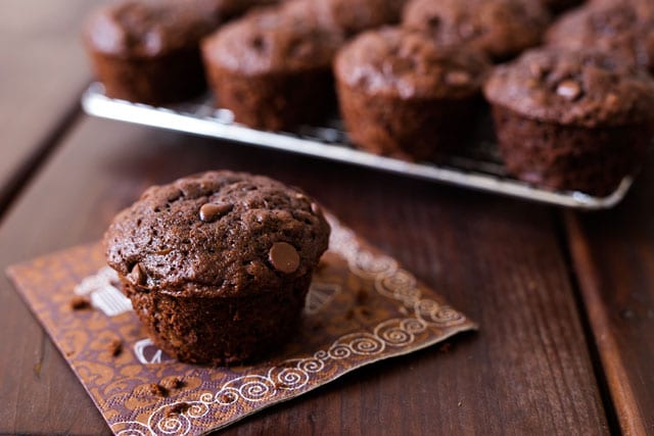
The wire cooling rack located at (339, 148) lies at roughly 51.5 cm from the camera.
